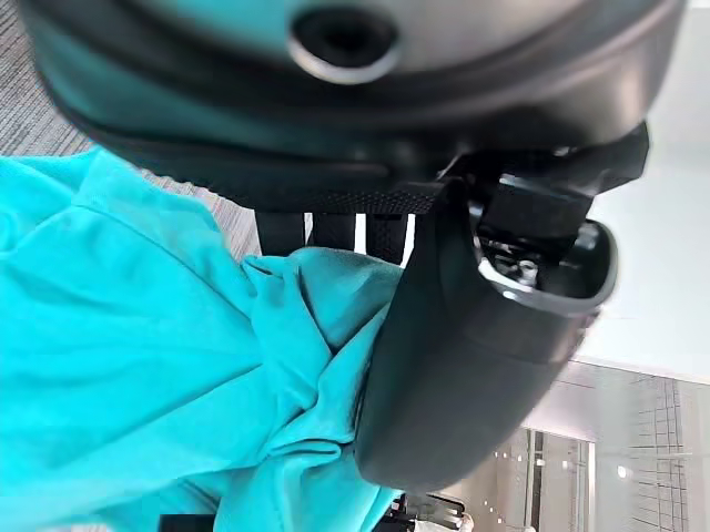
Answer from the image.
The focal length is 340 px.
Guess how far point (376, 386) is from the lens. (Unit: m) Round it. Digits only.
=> 0.08
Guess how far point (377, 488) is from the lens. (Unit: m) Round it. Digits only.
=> 0.10
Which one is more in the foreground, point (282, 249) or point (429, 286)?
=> point (429, 286)
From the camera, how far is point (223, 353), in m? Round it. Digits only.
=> 0.10
